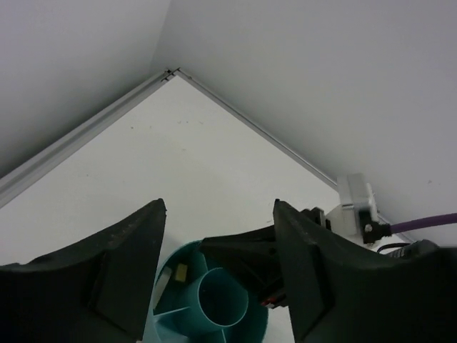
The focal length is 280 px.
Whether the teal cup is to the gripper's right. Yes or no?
no
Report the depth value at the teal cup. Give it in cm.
roughly 36.6 centimeters
